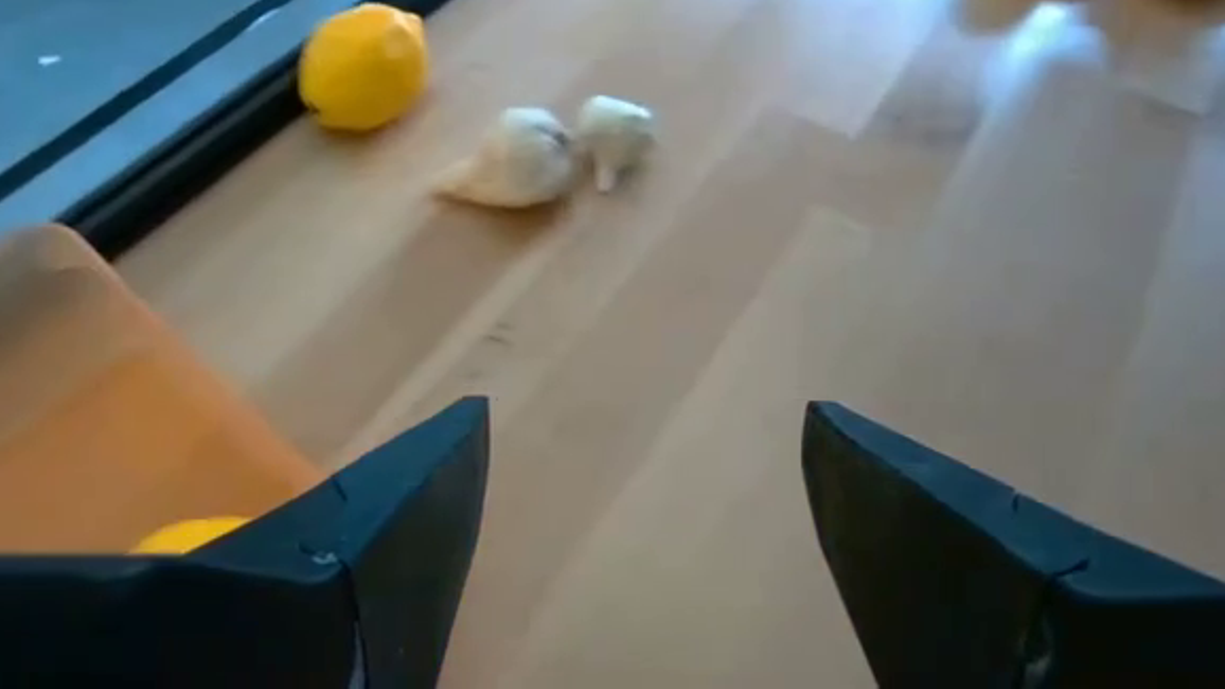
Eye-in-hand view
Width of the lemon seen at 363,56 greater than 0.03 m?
Yes
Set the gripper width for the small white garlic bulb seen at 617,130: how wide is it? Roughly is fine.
0.04 m
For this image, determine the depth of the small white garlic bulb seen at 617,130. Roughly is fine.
0.31 m
